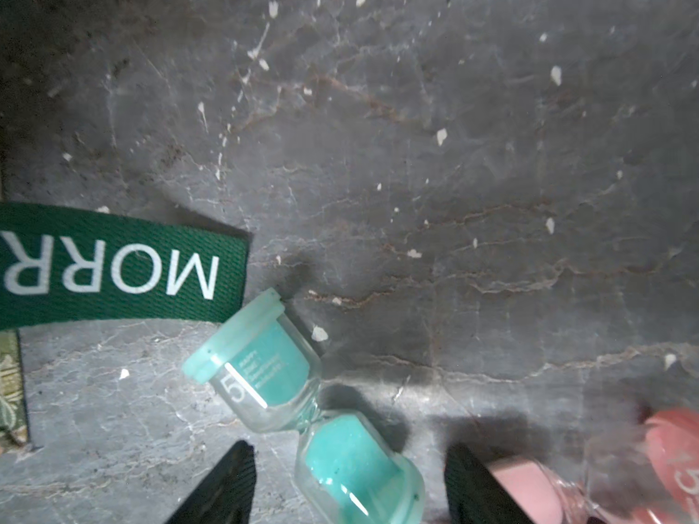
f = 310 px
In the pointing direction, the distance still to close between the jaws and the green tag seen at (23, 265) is 2.2 cm.
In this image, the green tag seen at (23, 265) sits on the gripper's left.
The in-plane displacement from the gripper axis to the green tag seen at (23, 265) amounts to 10.2 cm to the left and 4.9 cm up.
